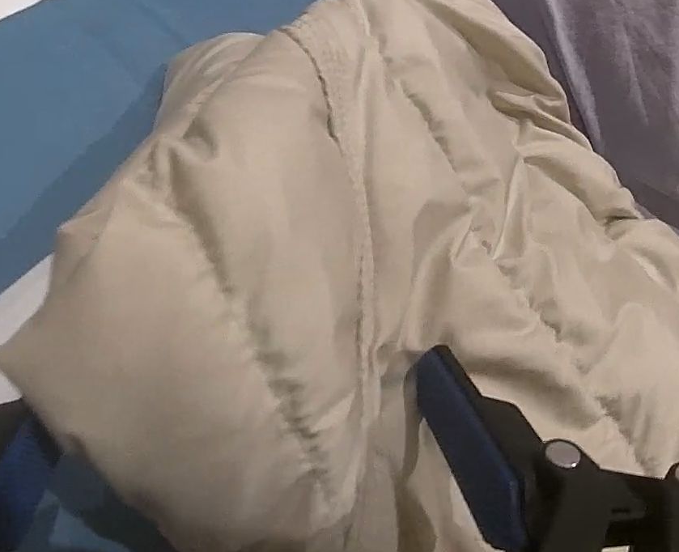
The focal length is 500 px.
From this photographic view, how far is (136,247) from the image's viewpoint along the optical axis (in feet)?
0.267

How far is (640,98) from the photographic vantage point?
0.368m

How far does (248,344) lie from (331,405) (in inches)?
0.79

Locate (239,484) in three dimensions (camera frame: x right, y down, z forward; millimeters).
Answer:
(-17, 38, 84)

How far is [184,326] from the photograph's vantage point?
82mm

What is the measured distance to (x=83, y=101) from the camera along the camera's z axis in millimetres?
183

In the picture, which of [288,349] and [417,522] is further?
[417,522]

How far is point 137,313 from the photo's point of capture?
0.080 meters

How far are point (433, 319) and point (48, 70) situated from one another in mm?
189

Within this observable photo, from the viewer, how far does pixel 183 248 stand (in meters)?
0.084

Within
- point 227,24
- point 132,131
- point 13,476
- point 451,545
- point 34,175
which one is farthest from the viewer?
point 227,24

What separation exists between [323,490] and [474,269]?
74 millimetres

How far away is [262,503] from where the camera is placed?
0.279 ft

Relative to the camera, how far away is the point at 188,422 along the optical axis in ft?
0.266

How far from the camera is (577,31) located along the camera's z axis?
1.164ft

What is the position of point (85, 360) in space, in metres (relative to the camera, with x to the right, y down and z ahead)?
(-0.044, 0.016, 0.079)

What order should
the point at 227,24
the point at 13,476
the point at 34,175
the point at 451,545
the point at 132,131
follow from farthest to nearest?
the point at 227,24
the point at 132,131
the point at 34,175
the point at 451,545
the point at 13,476

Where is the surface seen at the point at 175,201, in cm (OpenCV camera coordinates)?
(-3.0, -1.4, 8.6)

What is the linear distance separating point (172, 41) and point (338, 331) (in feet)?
0.640

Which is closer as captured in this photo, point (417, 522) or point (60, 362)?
point (60, 362)

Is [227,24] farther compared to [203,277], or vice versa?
[227,24]

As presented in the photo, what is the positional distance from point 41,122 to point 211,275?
0.144 meters
